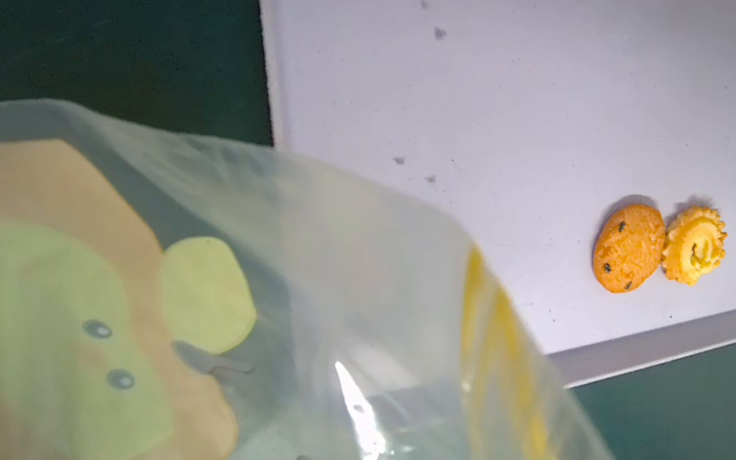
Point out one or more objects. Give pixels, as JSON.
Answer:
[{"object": "resealable bag", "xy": [319, 385]}]

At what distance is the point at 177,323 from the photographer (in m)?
0.200

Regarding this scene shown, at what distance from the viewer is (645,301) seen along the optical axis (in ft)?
0.800

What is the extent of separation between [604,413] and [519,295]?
100 millimetres

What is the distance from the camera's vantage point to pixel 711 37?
0.205m

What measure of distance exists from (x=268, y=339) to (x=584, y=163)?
0.147 m

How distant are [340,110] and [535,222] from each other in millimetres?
94

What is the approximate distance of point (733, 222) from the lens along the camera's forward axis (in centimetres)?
24.1

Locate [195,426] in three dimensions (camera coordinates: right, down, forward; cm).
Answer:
(-6.2, 7.0, 21.5)

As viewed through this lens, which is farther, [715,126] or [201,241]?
[715,126]

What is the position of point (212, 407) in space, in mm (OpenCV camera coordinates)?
(-56, 63, 213)

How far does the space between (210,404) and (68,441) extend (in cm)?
4.5

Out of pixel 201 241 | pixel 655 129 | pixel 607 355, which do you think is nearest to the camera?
pixel 201 241

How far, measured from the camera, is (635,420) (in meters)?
0.272

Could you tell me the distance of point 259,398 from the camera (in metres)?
0.216

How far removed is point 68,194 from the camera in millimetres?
182

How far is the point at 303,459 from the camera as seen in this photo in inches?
8.99

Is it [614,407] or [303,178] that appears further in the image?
[614,407]
